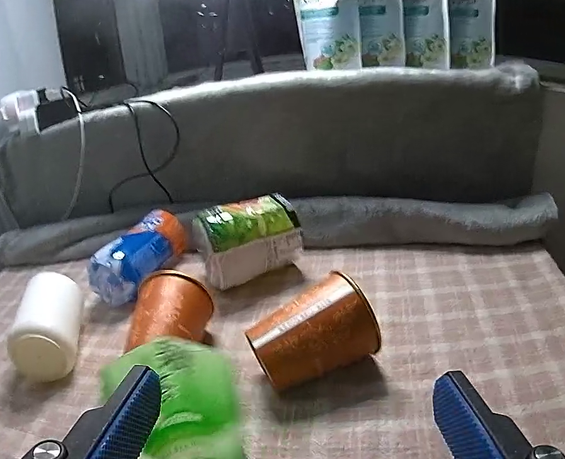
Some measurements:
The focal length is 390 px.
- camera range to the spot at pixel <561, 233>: 17.7 inches.
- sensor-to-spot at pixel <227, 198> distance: 19.9 inches.
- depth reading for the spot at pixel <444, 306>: 13.2 inches.
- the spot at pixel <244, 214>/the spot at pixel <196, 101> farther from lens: The spot at pixel <196, 101>.
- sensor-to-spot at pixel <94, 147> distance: 19.6 inches.
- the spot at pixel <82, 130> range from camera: 19.1 inches.
